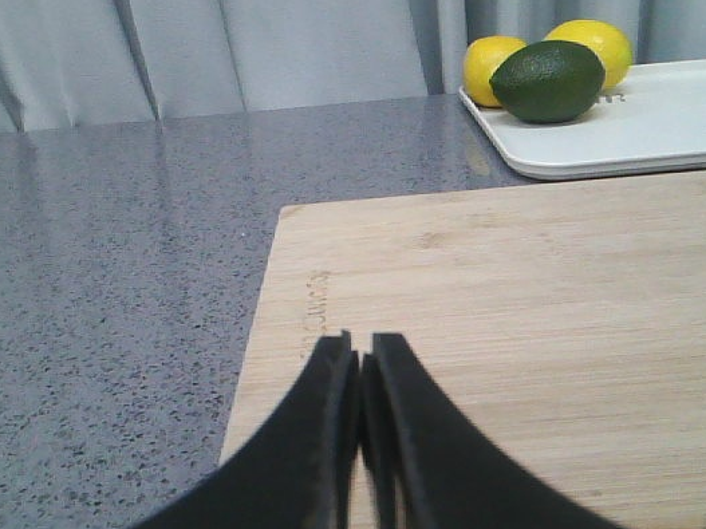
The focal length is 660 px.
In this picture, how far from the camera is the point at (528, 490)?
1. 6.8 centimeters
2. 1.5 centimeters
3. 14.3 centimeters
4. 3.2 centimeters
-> 1. 6.8 centimeters
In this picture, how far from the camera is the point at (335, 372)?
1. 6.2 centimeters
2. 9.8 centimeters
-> 2. 9.8 centimeters
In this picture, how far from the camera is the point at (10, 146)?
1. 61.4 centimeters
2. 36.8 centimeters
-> 1. 61.4 centimeters
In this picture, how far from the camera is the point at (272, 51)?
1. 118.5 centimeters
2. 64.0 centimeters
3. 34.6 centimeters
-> 2. 64.0 centimeters
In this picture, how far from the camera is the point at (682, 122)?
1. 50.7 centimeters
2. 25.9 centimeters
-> 1. 50.7 centimeters
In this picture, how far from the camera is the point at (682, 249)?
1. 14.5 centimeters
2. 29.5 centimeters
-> 2. 29.5 centimeters
